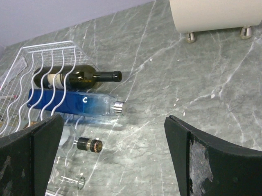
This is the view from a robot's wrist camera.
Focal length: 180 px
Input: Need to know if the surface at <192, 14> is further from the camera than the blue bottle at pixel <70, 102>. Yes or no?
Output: no
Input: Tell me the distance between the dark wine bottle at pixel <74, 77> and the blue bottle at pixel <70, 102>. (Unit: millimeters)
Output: approx 77 millimeters
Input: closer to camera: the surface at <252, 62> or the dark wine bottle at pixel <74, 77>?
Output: Going with the surface at <252, 62>.
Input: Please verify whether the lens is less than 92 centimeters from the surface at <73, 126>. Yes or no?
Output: yes
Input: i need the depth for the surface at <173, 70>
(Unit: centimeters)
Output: That's 47.5 centimeters.
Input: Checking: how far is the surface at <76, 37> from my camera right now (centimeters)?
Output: Depth: 68.7 centimeters.
